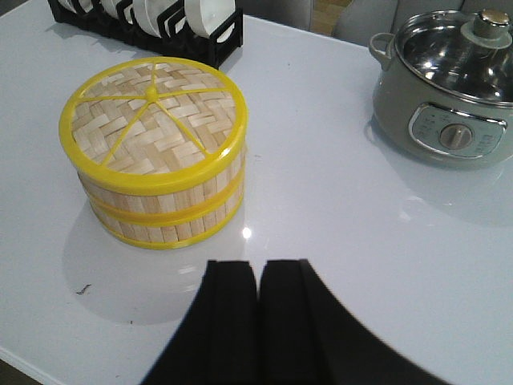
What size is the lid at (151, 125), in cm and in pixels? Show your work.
Actual size ≈ 21.5 cm
Edge pixels: (59, 125), (245, 125)
Size in pixels = 245 - 59 = 186 px
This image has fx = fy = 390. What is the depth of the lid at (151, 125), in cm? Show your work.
Depth = focal length * actual size / size in pixels = 390 * 21.5 / 186 = 45.1 cm
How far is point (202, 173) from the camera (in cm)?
43.1
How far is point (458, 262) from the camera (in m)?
0.526
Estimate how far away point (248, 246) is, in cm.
52.7
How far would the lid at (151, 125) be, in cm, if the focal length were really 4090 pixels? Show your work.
Depth = focal length * actual size / size in pixels = 4090 * 21.5 / 186 = 472.8 cm
